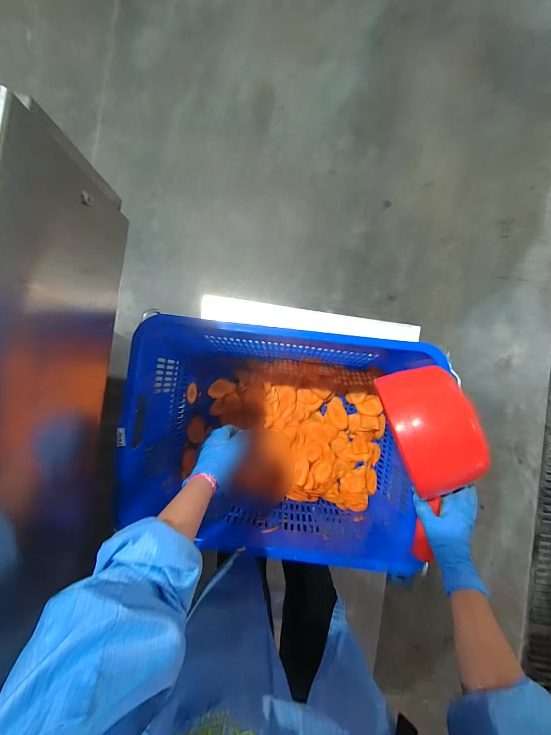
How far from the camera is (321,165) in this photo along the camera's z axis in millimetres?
2085

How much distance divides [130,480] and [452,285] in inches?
77.17

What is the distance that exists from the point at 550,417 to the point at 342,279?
1.518 meters

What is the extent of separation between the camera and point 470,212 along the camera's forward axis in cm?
181.7

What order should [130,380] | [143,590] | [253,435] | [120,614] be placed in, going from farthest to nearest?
[253,435] → [130,380] → [143,590] → [120,614]

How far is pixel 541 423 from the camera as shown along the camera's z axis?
1.835 meters

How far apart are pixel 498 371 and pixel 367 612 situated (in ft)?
4.964

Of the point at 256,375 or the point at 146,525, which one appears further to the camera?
the point at 256,375

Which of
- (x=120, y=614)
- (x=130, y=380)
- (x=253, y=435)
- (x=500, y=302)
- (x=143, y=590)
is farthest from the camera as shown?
(x=500, y=302)

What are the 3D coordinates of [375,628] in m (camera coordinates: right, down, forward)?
(0.347, 0.908, 1.090)

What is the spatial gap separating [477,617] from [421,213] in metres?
2.073

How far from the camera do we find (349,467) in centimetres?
85.8

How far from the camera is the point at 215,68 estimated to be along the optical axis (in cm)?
220.1

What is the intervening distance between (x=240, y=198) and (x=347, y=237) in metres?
0.721

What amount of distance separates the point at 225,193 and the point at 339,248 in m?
0.798

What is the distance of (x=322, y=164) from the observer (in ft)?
6.837

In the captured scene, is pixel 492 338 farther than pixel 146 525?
Yes

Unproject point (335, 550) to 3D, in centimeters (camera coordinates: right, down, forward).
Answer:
(11.8, 35.9, 61.9)

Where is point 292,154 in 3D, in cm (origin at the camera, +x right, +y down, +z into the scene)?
(10.8, -133.7, 206.7)

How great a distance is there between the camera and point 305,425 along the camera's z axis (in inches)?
34.07

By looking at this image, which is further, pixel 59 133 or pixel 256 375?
pixel 256 375

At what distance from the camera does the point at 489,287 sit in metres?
1.866

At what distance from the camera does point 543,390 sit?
1.846 metres
